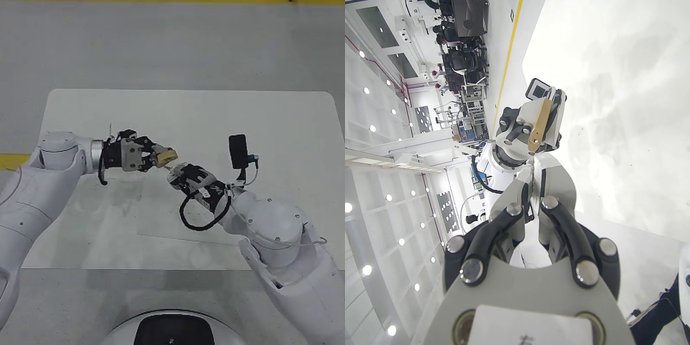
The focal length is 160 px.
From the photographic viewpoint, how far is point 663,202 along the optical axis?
253mm

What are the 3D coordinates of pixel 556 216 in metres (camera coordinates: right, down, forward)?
(0.020, 0.022, 0.079)

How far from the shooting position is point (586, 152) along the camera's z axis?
40.2 cm

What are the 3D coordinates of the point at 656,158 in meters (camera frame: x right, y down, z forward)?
(0.228, -0.023, 0.239)

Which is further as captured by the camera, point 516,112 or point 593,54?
point 593,54

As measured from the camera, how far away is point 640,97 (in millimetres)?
235

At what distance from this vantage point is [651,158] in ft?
0.812

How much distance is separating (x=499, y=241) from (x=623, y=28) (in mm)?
354

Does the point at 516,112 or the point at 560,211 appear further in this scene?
the point at 516,112

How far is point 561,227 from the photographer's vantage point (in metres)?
0.075

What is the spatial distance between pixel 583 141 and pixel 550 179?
347 mm

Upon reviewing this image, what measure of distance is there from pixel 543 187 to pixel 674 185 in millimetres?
263

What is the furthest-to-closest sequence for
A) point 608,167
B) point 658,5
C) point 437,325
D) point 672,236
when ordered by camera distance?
point 608,167
point 672,236
point 658,5
point 437,325

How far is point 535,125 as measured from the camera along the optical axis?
143mm

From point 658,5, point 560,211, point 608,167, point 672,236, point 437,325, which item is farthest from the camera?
point 608,167

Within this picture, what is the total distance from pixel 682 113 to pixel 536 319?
286 millimetres

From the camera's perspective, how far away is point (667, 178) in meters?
0.234

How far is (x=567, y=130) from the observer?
0.452 metres

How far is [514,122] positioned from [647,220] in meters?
0.320

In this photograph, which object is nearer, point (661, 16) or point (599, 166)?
point (661, 16)

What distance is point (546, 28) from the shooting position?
15.61 inches

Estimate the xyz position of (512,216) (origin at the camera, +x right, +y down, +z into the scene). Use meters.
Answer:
(-0.002, 0.023, 0.084)

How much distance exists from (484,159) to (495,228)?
25.5 cm
